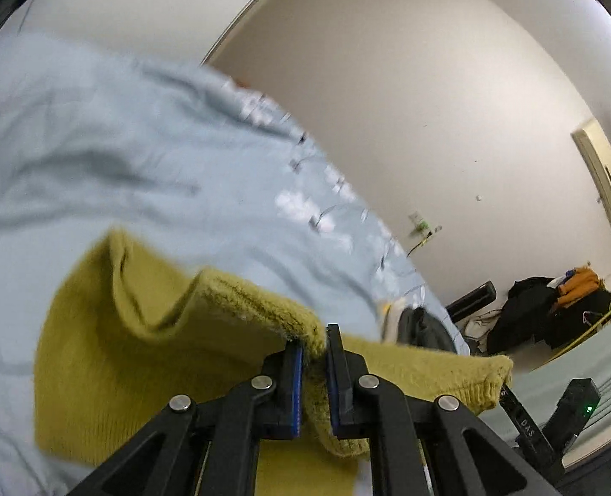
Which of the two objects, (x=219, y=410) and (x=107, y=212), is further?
(x=107, y=212)

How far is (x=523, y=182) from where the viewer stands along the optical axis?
138.4cm

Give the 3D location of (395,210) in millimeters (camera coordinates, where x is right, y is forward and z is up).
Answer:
(678, 1916, 294)

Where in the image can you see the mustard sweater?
(149, 334)

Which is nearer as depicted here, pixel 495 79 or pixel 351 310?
pixel 351 310

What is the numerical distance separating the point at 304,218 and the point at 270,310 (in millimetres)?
562

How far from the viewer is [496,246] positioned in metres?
1.609

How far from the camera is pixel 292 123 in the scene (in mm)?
987

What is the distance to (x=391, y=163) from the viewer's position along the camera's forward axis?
1.826 m

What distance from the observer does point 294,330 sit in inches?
3.94

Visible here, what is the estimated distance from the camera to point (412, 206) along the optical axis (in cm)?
185.2

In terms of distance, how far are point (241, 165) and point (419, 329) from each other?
0.569m

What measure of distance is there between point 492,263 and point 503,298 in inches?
12.53

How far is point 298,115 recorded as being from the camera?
2011 mm

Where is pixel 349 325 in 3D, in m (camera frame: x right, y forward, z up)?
(0.076, 0.441, -0.134)

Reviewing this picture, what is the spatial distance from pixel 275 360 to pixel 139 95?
0.480 metres

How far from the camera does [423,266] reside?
1921mm

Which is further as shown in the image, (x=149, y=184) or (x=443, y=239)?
(x=443, y=239)
